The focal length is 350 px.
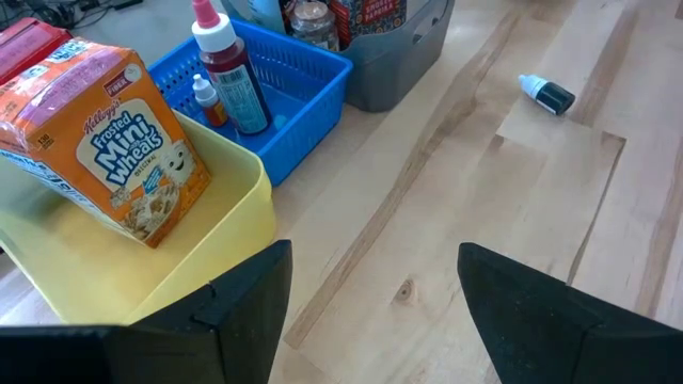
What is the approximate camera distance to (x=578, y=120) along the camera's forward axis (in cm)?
28.3

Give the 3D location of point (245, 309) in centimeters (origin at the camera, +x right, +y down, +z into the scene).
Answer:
(-2.0, 2.3, 7.0)

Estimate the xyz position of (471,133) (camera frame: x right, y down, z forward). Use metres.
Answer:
(0.105, -0.051, 0.287)

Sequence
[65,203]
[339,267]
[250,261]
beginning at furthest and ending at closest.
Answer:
1. [65,203]
2. [339,267]
3. [250,261]

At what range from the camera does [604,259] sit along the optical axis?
219 millimetres

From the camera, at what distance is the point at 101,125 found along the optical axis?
0.186 meters

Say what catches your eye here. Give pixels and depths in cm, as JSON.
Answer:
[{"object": "yellow tray", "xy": [129, 278], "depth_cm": 24.5}, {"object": "cereal box", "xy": [112, 139], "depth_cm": 19.4}]

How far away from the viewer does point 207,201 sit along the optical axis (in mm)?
273

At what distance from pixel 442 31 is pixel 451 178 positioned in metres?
0.145

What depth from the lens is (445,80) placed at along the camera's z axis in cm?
32.4

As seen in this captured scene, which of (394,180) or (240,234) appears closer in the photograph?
(240,234)

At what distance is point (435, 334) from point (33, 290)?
28.4 cm

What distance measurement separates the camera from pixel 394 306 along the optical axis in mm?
217

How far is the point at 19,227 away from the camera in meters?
0.265

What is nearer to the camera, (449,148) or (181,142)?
(181,142)

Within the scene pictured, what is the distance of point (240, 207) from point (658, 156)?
302 millimetres

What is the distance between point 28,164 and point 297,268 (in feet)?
0.522

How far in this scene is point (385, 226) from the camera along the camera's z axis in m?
0.248
